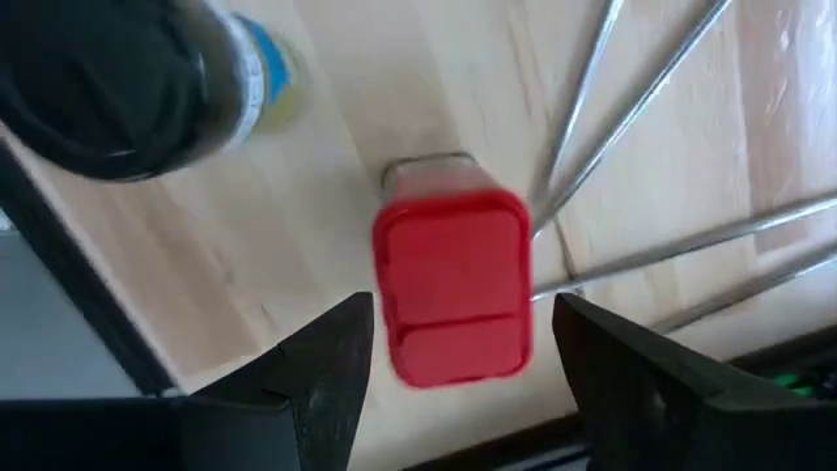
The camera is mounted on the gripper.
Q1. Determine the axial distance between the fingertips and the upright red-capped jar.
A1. Approximately 18 mm.

